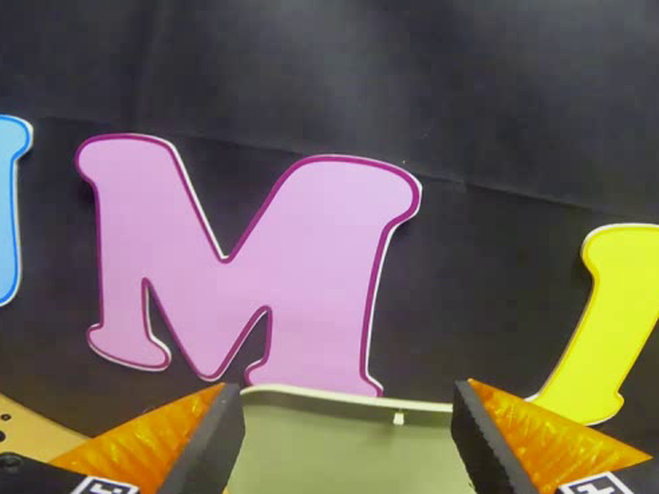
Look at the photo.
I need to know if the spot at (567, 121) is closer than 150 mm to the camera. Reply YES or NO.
NO.

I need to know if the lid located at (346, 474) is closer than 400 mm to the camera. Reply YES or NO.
YES.

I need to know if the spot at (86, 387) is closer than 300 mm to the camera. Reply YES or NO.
NO.

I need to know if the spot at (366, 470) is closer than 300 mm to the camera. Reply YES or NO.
YES.

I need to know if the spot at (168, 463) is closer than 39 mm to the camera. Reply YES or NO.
NO.

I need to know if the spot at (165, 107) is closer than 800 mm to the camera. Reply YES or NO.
YES.

